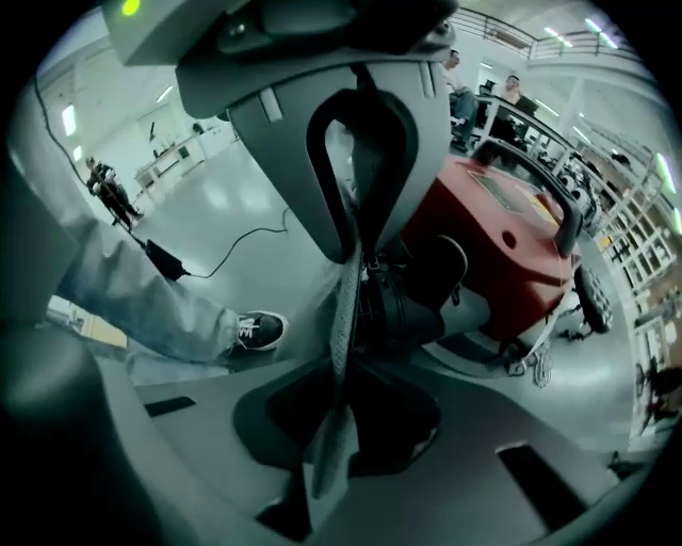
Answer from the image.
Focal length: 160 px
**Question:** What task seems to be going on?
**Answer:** A gripper seems to be handling something beside a red machine in a workshop-like room.

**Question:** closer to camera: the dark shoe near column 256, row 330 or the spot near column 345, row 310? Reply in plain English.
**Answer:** The closer one is the spot near column 345, row 310.

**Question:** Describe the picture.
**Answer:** A fisheye view past a grey gripper shows a red machine with a black handle, a person's leg in light trousers and a dark shoe, and people in a bright, lab-like room.

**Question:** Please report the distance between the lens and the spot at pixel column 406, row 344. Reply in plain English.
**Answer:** I'd say 4.7in.

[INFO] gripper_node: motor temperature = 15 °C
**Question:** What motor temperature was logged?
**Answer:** 15 °C

